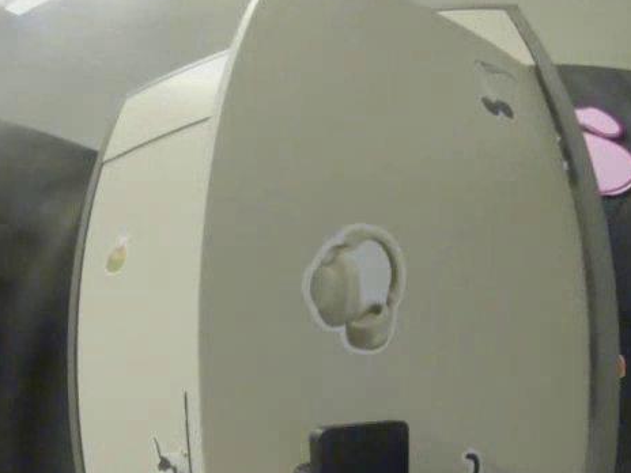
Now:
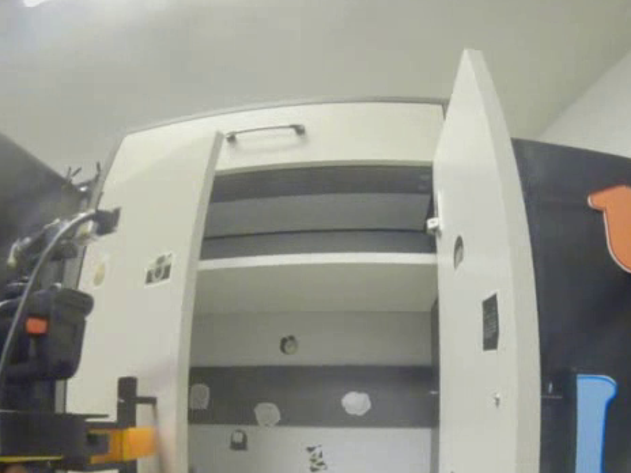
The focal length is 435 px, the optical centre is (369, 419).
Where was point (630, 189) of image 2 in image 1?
out of view
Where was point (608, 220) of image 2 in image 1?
out of view
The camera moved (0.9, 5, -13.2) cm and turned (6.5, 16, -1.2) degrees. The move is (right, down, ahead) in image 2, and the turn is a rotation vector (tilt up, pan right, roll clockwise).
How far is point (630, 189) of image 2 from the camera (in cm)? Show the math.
Match in image 1: out of view, so can't triangulate
Depth ≈ 74.3 cm
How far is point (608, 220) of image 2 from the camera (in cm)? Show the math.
Match in image 1: out of view, so can't triangulate
Depth ≈ 74.8 cm
